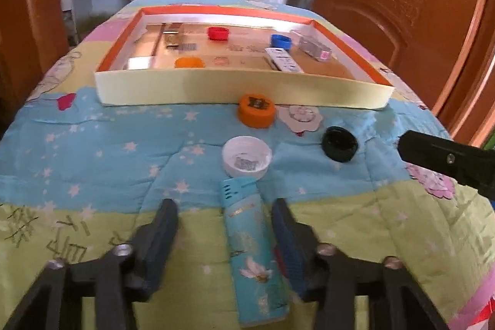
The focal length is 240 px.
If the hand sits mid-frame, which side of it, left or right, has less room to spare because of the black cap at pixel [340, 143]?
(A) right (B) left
A
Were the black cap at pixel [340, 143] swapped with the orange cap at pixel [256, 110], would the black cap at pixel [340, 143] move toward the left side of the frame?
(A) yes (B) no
A
